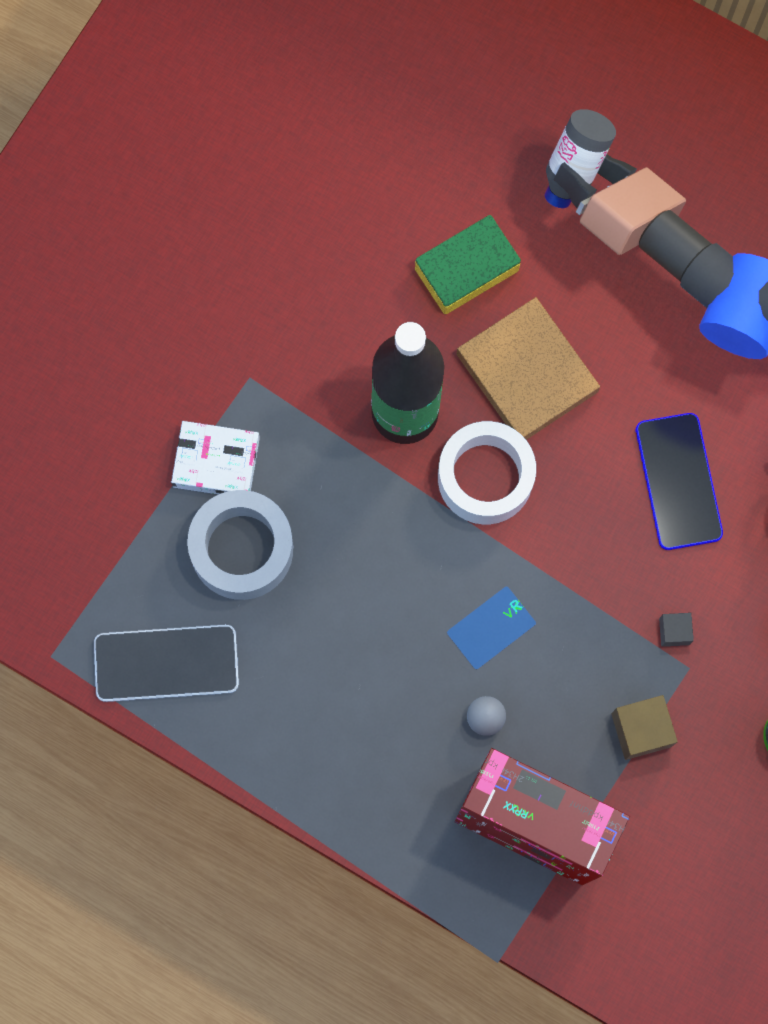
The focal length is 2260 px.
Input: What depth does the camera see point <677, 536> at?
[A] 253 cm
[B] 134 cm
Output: [A] 253 cm
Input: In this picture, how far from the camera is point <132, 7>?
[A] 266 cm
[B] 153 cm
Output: [A] 266 cm
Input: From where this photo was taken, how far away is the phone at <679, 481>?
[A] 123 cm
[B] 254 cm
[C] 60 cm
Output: [B] 254 cm
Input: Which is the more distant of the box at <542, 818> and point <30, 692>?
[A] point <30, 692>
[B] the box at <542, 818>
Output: [A] point <30, 692>
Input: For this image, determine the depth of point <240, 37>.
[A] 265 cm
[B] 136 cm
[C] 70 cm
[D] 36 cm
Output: [A] 265 cm
